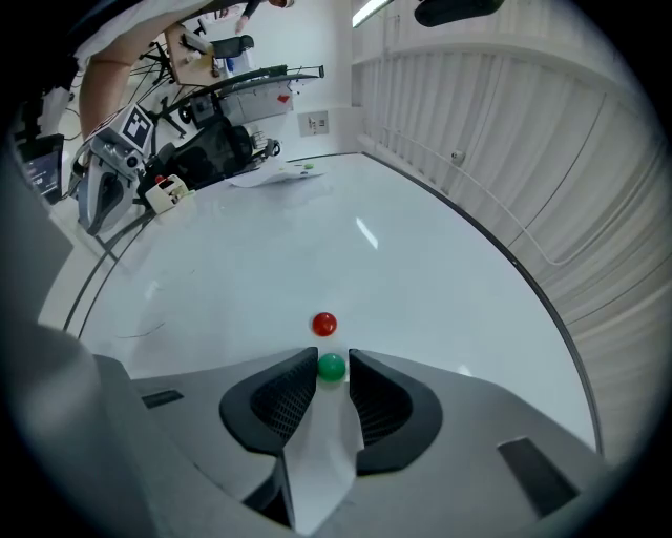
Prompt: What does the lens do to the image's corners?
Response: Leaves them dark, with fisheye distortion

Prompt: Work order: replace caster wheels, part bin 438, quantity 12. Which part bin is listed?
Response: Bin 438

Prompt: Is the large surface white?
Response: Yes, the large surface is white.

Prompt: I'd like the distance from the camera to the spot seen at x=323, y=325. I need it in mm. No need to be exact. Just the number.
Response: 121

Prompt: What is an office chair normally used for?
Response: Sitting at a desk

